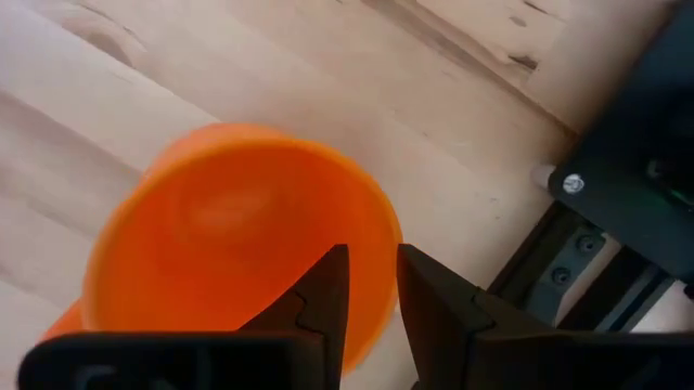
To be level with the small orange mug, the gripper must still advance 62 mm.
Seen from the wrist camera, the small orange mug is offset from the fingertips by 56 mm left.
